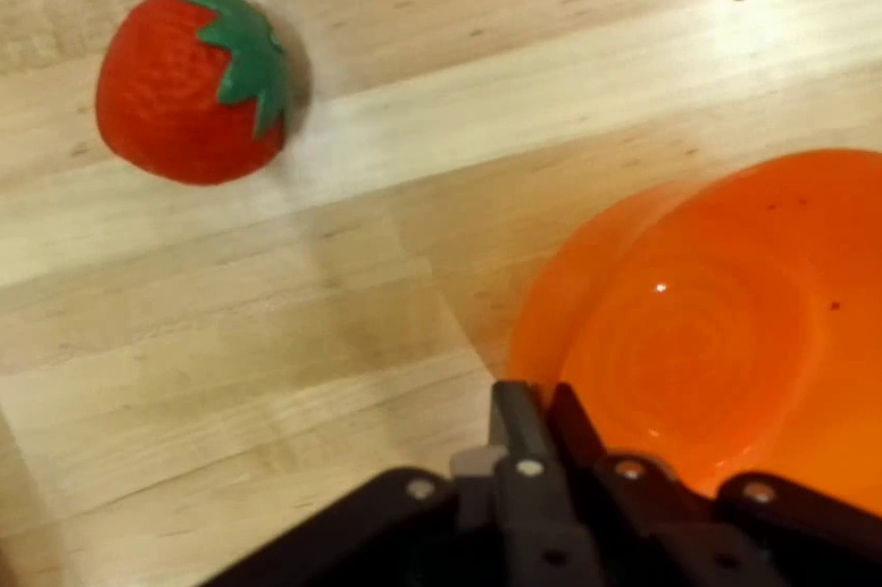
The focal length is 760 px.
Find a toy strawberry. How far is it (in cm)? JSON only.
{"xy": [192, 87], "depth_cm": 16.7}
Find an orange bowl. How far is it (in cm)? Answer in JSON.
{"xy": [795, 321], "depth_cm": 21.0}
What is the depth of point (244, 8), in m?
0.175
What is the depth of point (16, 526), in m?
0.254
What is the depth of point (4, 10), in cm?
19.9
